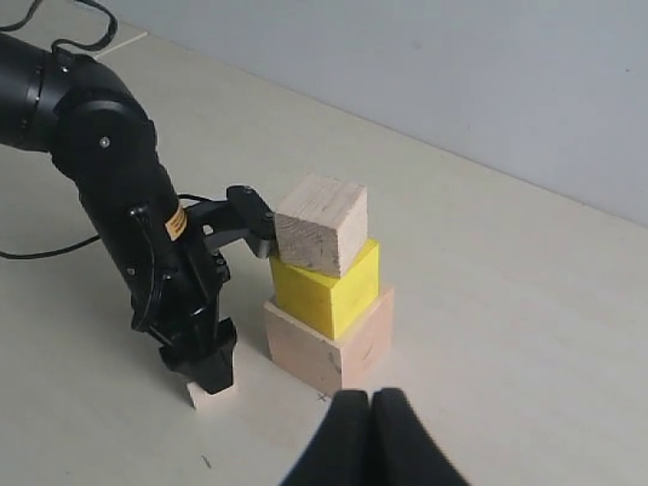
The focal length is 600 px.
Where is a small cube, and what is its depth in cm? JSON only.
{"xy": [322, 217], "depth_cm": 39.8}
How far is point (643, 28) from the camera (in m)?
0.558
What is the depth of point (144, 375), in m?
0.538
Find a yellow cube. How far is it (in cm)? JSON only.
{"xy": [328, 303], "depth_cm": 43.4}
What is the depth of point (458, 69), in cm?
70.5
